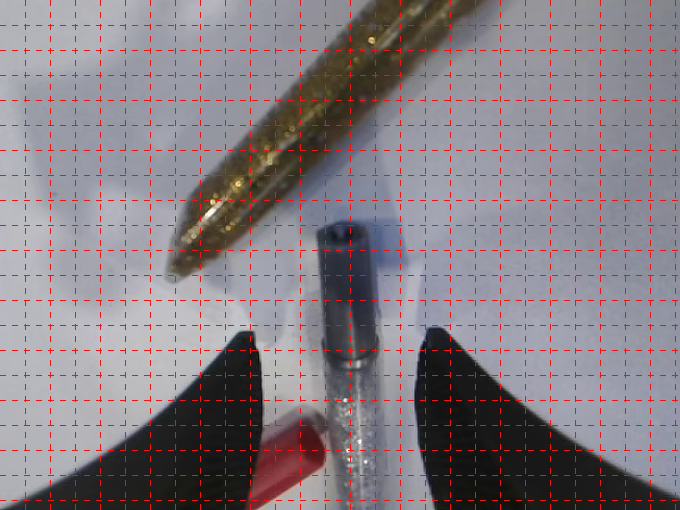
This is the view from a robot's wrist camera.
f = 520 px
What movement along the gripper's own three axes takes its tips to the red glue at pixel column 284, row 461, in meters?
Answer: left by 0.014 m, down by 0.040 m, forward by 0.003 m
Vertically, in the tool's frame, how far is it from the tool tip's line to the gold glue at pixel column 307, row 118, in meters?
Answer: up by 0.054 m
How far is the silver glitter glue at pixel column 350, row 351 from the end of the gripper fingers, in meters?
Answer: about 0.004 m
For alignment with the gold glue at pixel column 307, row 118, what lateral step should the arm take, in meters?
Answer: left by 0.005 m
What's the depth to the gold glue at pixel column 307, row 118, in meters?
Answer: about 0.094 m
